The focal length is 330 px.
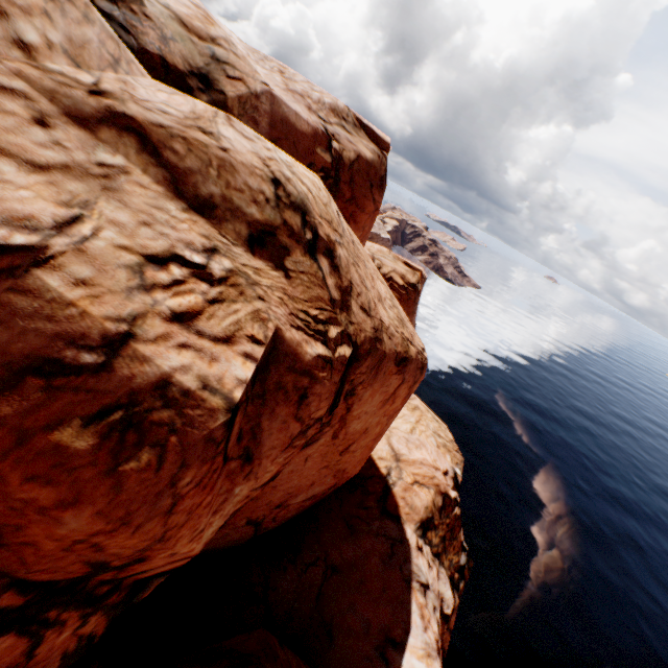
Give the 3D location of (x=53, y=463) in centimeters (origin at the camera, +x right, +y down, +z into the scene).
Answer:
(-288, 134, 343)

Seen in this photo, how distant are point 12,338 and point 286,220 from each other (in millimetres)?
5194

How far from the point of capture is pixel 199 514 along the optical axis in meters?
5.04

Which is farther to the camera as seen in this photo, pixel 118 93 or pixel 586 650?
pixel 586 650

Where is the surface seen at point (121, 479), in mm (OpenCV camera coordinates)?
(-2374, 1627, 3732)

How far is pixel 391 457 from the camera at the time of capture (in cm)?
1777

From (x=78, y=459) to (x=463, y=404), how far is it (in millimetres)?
60566

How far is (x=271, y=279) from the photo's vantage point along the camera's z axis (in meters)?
6.62

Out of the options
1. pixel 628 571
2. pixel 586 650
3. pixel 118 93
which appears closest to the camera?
pixel 118 93

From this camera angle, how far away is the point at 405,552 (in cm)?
1468

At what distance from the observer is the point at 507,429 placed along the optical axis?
5728 centimetres

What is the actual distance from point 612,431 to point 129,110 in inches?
4029

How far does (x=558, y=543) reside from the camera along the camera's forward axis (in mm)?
40656

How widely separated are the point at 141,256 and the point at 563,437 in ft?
256

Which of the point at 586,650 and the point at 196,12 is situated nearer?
the point at 196,12

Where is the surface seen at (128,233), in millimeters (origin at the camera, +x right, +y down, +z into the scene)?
(-2869, -1409, 4672)

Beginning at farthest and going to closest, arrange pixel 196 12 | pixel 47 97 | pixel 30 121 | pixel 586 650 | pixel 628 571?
pixel 628 571 → pixel 586 650 → pixel 196 12 → pixel 47 97 → pixel 30 121

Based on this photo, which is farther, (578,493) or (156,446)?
(578,493)

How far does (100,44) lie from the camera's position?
5824 mm

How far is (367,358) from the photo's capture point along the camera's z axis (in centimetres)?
965

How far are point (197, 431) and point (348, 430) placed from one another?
24.8 ft

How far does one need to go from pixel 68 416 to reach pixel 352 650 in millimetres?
14145

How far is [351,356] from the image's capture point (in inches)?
344
